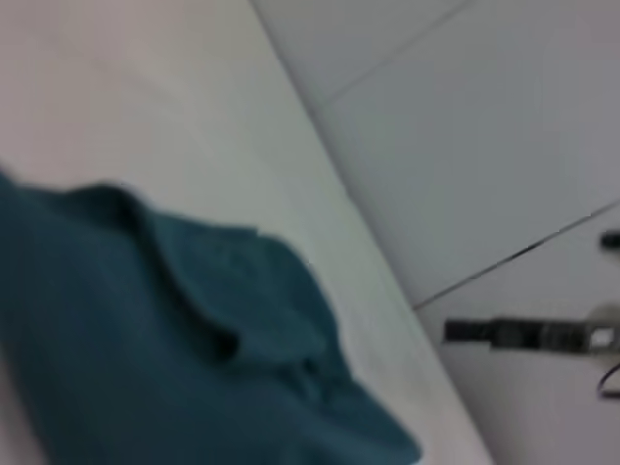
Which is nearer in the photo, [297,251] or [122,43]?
[122,43]

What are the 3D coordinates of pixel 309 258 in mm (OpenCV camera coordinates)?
(-1, 28, 627)

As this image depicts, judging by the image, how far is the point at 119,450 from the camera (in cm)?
24.7

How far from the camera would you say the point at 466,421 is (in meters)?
0.817

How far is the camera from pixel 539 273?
851 millimetres

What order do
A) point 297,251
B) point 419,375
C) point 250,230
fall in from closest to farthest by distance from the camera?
point 250,230 → point 297,251 → point 419,375

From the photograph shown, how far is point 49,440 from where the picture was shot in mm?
241

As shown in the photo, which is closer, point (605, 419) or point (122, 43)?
point (122, 43)

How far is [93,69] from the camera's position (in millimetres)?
449

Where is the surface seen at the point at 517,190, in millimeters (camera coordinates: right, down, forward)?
(302, -61, 875)

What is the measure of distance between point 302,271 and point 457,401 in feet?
1.306

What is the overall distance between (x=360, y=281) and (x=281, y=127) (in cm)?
24.0

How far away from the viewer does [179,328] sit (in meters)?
0.329

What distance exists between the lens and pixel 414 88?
95.8cm

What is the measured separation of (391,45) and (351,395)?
66.4cm

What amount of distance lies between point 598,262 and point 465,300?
0.184m

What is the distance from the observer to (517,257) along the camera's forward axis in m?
0.865
